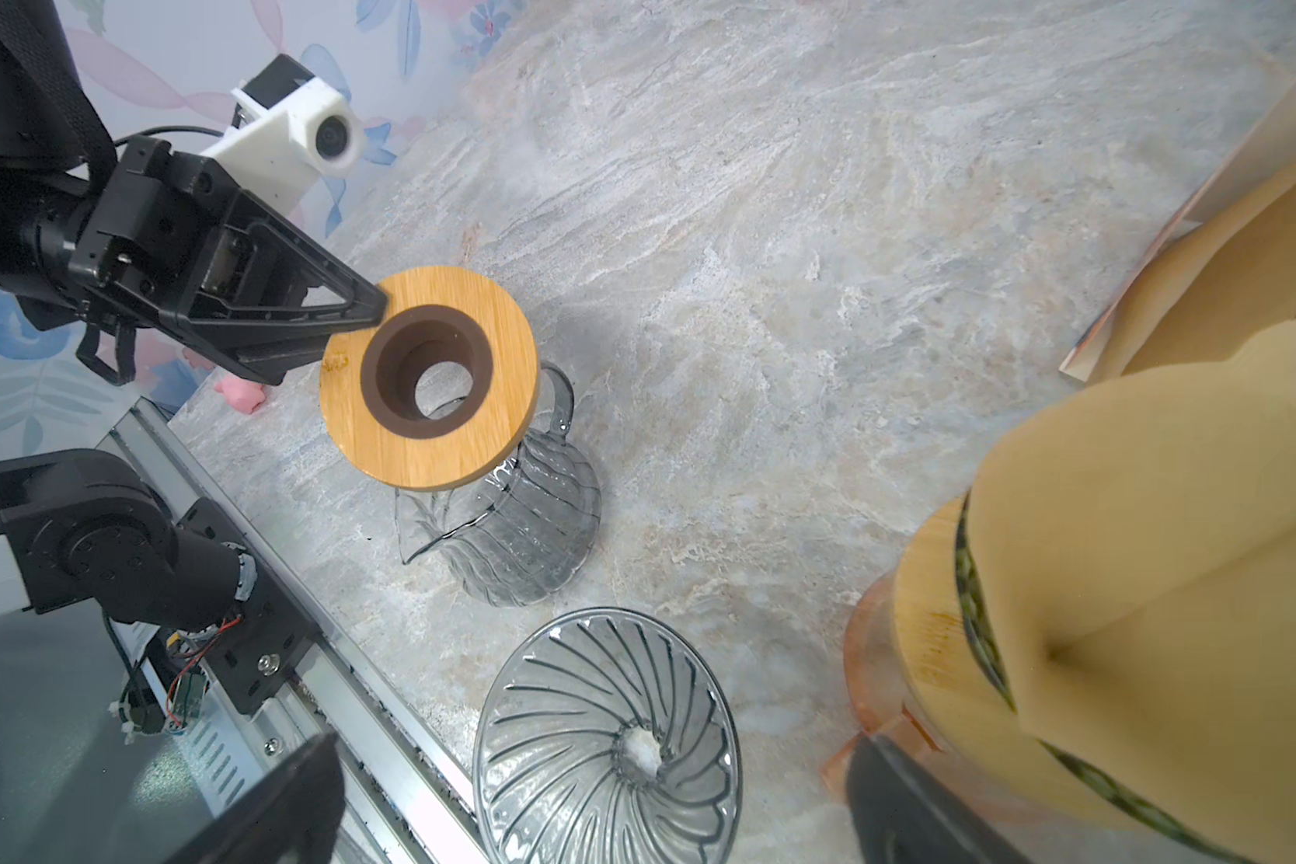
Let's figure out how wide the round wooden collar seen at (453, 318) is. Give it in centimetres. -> Best guess: 9.9 centimetres.
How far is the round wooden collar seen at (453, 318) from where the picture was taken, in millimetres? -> Maybe 242 millimetres.
